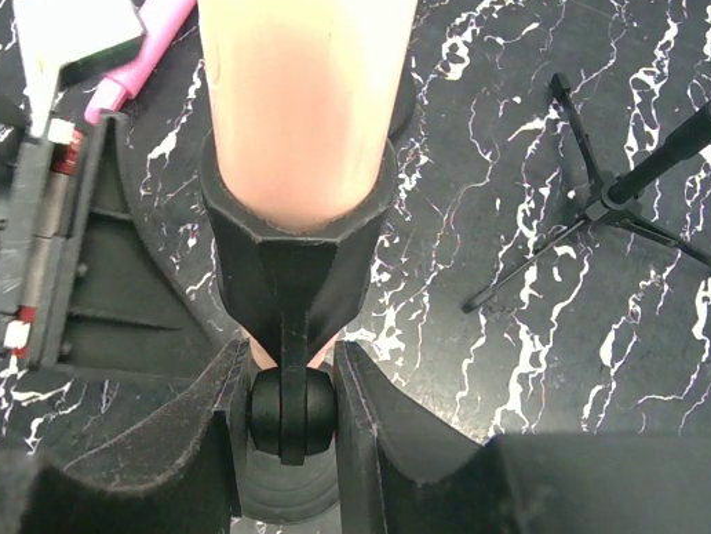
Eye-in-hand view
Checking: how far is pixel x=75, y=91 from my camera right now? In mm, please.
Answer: Roughly 474 millimetres.
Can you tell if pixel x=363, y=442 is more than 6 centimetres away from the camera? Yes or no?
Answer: yes
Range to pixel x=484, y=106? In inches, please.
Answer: Approximately 19.8 inches.
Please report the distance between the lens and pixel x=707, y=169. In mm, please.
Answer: Close to 503 millimetres.
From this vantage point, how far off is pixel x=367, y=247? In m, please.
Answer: Pixel x=367, y=247 sits about 0.126 metres away.
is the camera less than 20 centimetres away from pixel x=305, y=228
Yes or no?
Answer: yes
